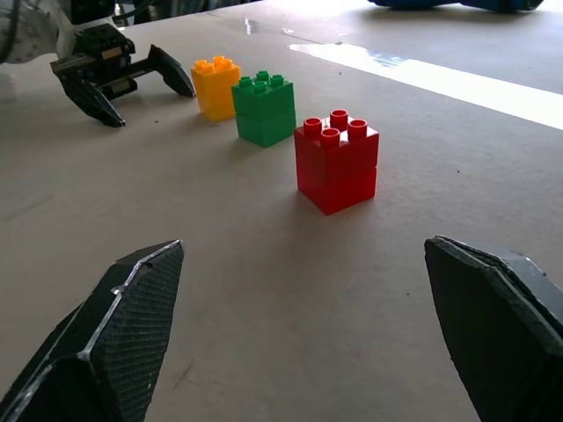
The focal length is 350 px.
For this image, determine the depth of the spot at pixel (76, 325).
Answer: About 63 millimeters
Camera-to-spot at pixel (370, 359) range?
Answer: About 128 millimeters
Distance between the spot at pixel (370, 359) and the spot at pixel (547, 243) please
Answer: About 102 millimeters
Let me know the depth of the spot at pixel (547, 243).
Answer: About 158 millimeters
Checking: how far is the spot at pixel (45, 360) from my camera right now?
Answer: About 58 millimeters
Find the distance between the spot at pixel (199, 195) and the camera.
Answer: About 219 millimeters
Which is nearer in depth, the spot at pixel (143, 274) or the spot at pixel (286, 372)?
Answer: The spot at pixel (143, 274)
